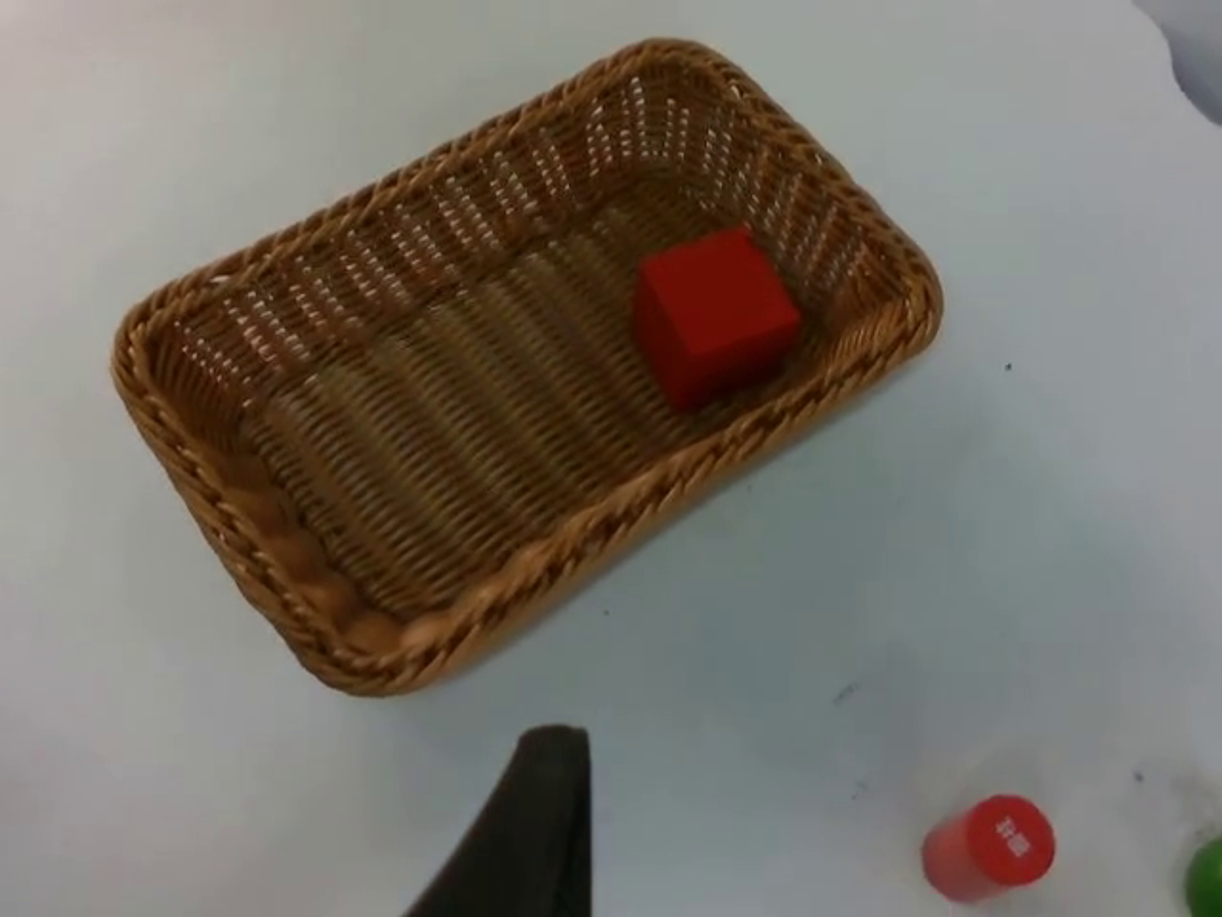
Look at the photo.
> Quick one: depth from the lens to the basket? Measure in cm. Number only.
42.1
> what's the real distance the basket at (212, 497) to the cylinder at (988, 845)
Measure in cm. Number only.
29.0
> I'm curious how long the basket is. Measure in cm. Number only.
29.7
